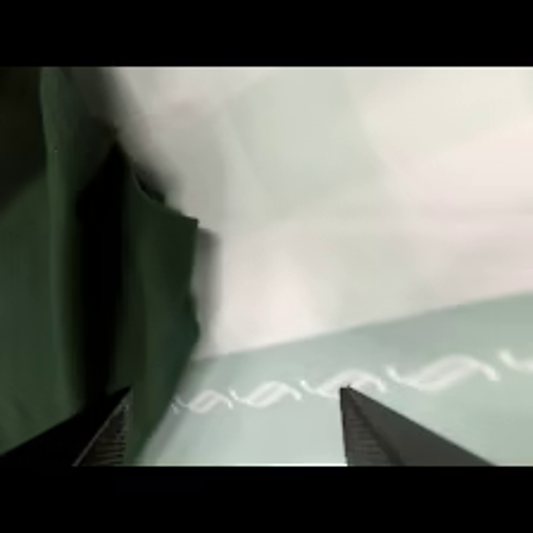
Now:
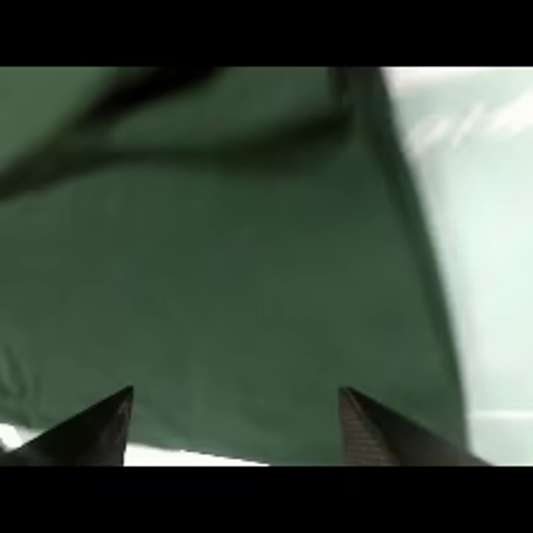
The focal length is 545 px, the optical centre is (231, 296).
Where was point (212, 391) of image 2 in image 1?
out of view
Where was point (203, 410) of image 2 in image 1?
out of view
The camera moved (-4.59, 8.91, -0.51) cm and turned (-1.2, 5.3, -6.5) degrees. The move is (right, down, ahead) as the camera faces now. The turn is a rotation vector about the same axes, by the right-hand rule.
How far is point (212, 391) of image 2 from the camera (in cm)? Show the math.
Match in image 1: out of view, so can't triangulate
Depth by eye: about 31.4 cm
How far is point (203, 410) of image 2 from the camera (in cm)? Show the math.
Match in image 1: out of view, so can't triangulate
Depth by eye: about 32.4 cm
